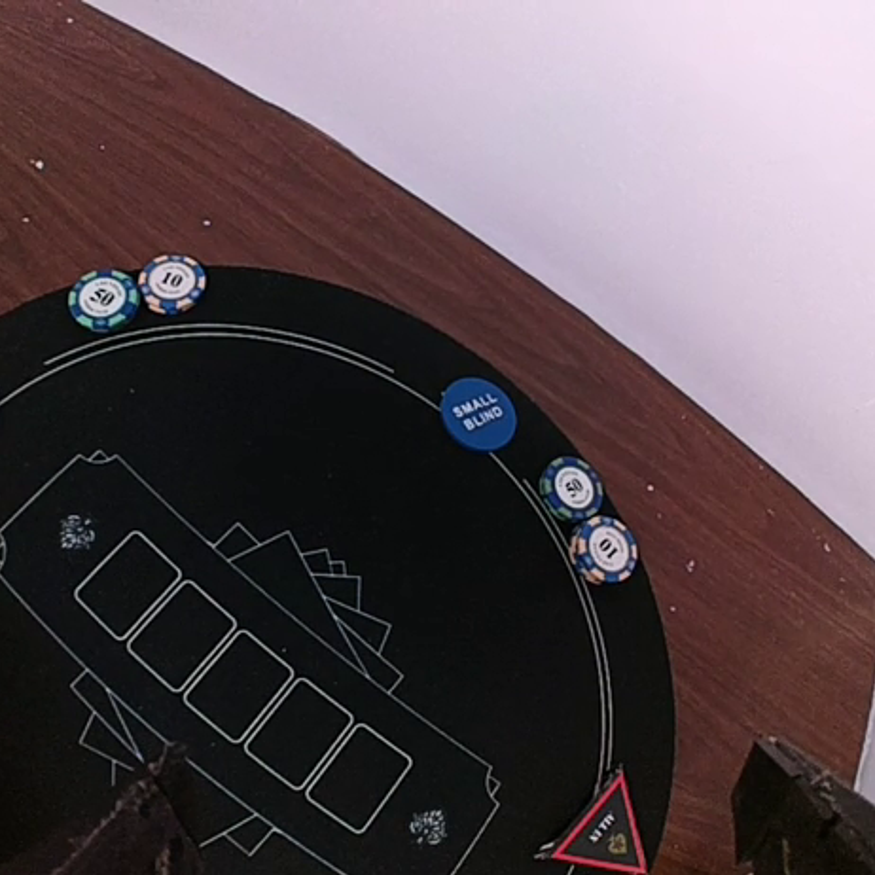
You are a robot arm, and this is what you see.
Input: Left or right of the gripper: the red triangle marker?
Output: Right, as far as I can tell.
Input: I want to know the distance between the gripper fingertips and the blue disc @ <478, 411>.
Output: roughly 303 mm
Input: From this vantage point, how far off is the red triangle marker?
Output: Maybe 290 mm.
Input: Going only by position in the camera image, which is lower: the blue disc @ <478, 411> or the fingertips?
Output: In the camera image, the fingertips appear lower than the blue disc @ <478, 411>.
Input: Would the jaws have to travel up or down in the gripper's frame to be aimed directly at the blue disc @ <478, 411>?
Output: It's down.
